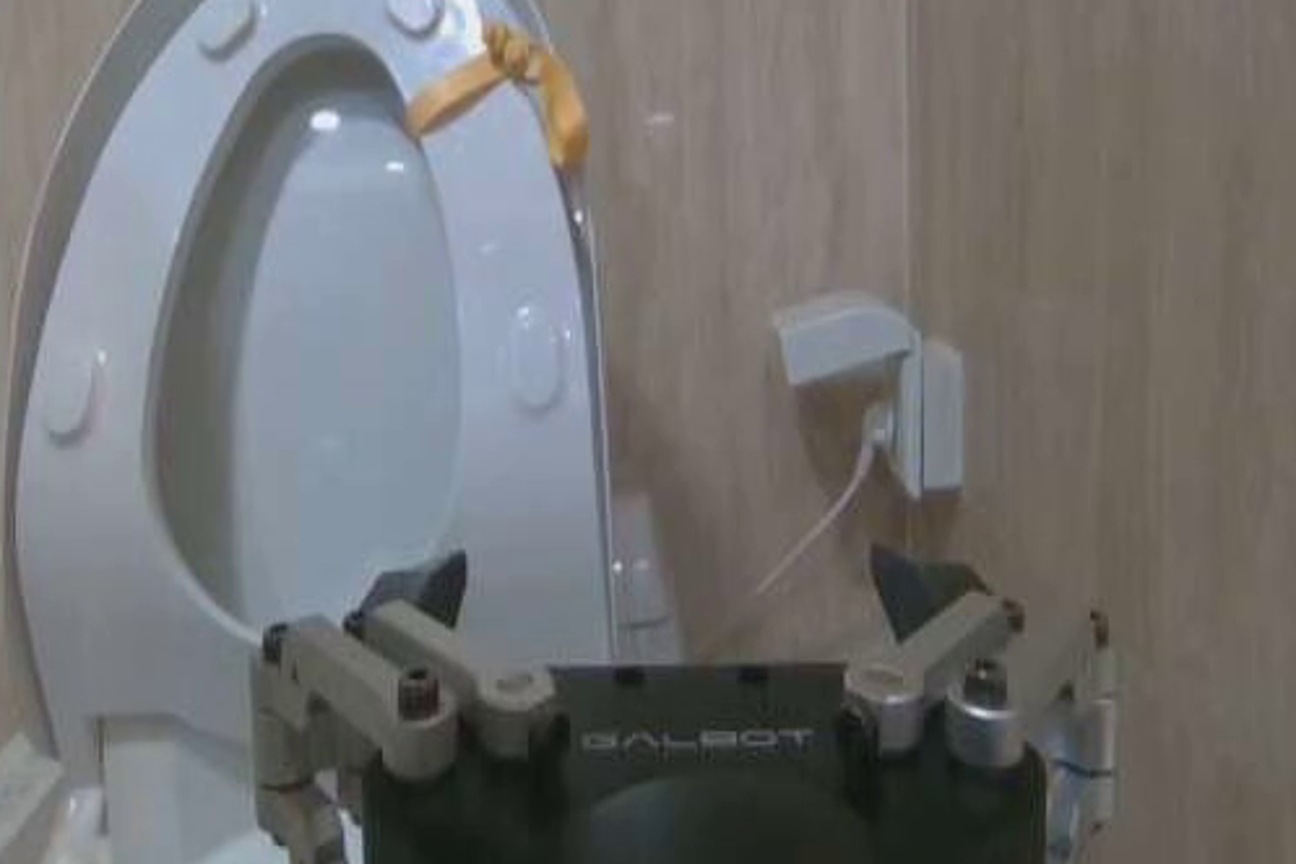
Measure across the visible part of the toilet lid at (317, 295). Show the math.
Physical size ~ 38.4 cm
Endpoints: (14, 360), (589, 237)
Size in pixels = sqrt((589 - 14)**2 + (360 - 237)**2) = 588 px
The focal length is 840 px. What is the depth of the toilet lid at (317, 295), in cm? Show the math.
Depth = focal length * physical size / size in pixels = 840 * 38.4 / 588 = 54.9 cm
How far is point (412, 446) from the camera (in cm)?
57.1
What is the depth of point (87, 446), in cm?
51.4
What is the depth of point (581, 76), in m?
0.810
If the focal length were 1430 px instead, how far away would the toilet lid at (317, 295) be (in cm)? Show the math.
Depth = focal length * physical size / size in pixels = 1430 * 38.4 / 588 = 93.4 cm
